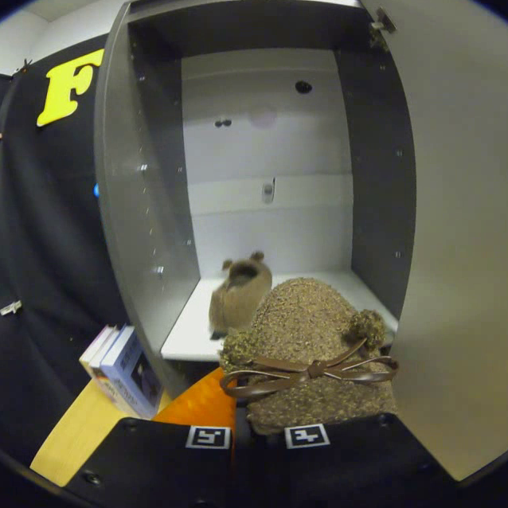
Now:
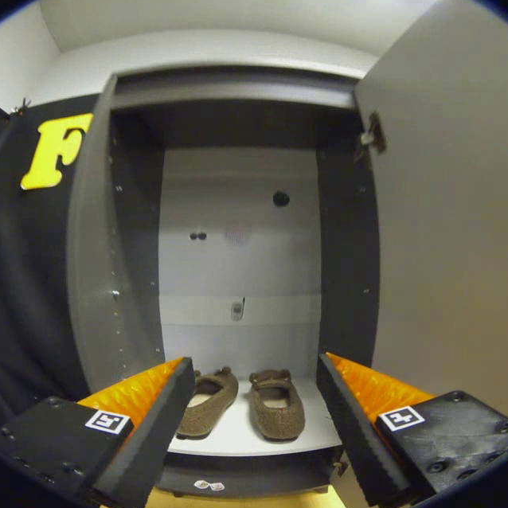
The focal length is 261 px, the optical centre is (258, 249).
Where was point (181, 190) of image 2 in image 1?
[203, 86]
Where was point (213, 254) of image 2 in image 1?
[240, 138]
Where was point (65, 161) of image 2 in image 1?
[79, 91]
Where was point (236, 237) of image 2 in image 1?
[261, 121]
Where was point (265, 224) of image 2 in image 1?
[290, 109]
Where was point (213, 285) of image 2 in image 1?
[243, 170]
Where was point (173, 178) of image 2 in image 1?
[193, 78]
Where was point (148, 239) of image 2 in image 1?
[173, 131]
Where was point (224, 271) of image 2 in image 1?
[253, 155]
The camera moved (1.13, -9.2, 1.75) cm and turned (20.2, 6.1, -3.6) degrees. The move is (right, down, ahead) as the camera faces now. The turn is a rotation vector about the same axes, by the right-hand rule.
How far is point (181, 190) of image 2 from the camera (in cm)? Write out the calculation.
Same point in image 1: (203, 86)
Lens distortion: too large to triangulate
Depth by eye ≈ 56.5 cm
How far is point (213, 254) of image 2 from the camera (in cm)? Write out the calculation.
Same point in image 1: (240, 138)
Lens distortion: too large to triangulate
Depth by eye ≈ 56.6 cm
